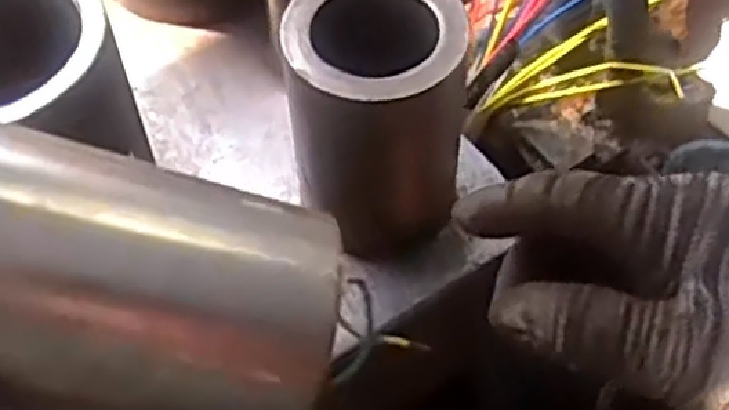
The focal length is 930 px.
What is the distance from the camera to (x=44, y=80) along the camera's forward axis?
0.402 metres

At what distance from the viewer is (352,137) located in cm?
45.0

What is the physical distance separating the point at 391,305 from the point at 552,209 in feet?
0.639

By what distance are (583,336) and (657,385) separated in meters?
0.027

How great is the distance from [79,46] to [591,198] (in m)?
0.234

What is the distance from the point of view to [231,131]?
57.5cm

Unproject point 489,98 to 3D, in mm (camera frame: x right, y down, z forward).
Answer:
(90, -77, 676)

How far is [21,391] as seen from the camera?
10.70 inches

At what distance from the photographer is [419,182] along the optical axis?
0.494 m

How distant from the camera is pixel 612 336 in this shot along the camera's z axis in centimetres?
29.6

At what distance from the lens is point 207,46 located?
2.030 feet

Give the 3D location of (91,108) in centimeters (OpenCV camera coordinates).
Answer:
(-12.3, -4.4, 41.4)

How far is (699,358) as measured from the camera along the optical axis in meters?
0.289

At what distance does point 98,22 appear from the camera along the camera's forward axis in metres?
0.421

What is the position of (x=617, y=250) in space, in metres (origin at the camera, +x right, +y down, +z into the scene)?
(0.084, 0.015, 0.314)

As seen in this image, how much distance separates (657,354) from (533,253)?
6.4cm
